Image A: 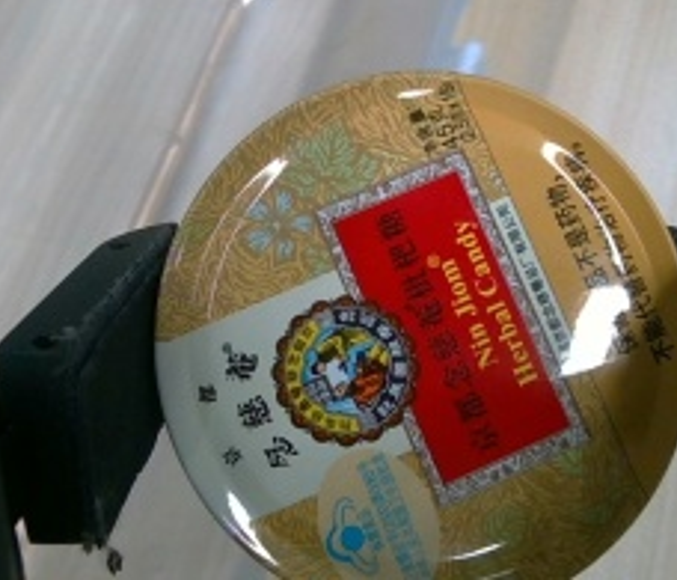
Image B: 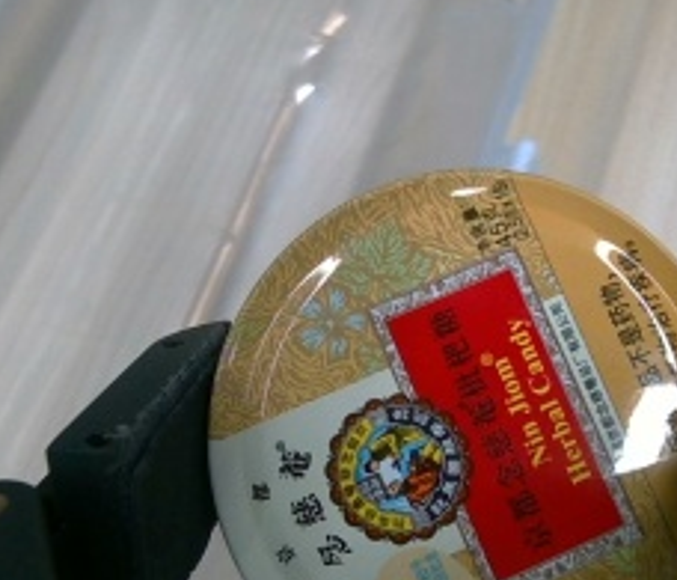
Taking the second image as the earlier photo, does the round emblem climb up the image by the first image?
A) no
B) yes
B)
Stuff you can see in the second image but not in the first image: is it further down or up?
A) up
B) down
A)
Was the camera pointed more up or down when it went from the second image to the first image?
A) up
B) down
B)
